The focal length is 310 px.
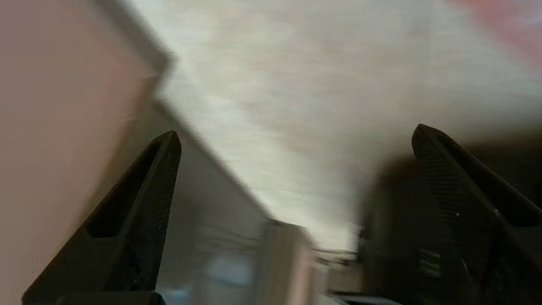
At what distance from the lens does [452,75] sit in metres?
0.341

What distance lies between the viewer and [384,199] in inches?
19.33

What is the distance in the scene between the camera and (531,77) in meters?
0.321

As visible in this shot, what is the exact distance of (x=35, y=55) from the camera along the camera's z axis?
28.0 centimetres

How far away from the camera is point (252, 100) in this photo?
1.516 ft

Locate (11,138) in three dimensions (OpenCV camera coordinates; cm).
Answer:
(-22.2, -1.2, 26.6)

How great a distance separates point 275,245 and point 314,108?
0.610m

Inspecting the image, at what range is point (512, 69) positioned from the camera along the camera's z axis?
0.318m

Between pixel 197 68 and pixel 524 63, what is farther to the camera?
pixel 197 68

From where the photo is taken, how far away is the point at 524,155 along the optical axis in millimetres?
388

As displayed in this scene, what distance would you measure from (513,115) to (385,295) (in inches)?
10.34

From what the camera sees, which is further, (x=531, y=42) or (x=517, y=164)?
(x=517, y=164)

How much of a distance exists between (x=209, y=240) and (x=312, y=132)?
375 millimetres

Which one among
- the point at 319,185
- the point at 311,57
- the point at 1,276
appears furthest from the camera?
the point at 319,185

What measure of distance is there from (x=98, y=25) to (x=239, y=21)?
0.494 feet

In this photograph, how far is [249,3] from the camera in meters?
0.325

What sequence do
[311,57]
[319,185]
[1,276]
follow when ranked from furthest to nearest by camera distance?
1. [319,185]
2. [311,57]
3. [1,276]

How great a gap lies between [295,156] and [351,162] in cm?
10.1

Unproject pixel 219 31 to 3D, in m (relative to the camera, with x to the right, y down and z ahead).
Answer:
(-0.061, -0.141, 0.365)

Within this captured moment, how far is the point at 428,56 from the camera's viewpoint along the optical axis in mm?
329

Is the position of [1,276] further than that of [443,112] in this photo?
No

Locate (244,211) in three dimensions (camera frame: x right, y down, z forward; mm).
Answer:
(-69, 150, 795)

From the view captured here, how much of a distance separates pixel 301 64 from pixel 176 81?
0.196m
